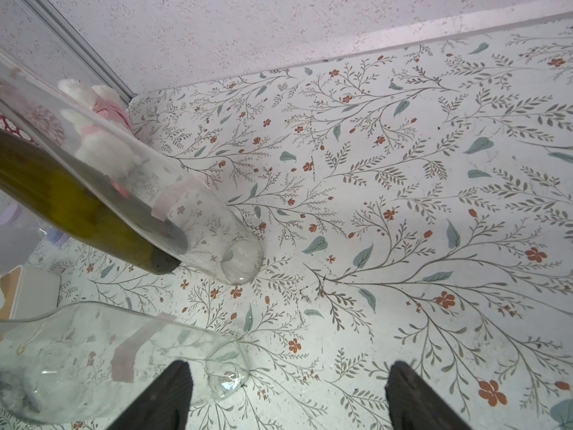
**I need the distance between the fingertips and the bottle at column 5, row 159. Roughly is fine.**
32 cm

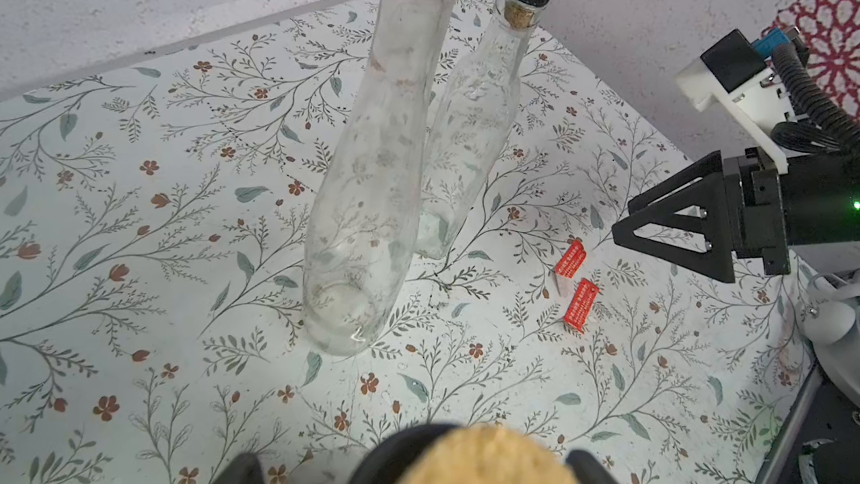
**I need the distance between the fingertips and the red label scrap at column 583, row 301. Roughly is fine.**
41 cm

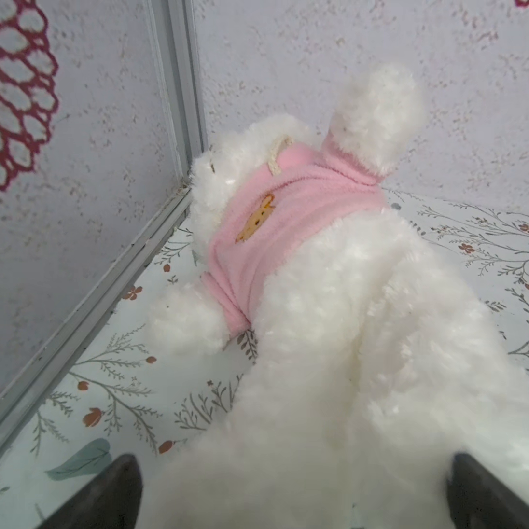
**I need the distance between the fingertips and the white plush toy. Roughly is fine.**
5 cm

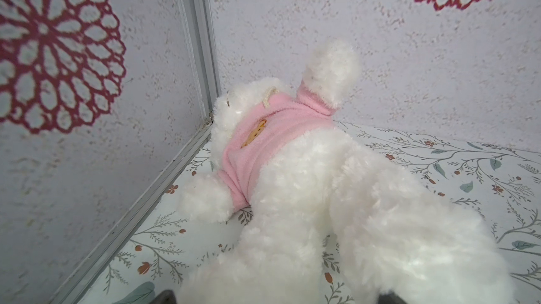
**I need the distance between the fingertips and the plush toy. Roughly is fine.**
8 cm

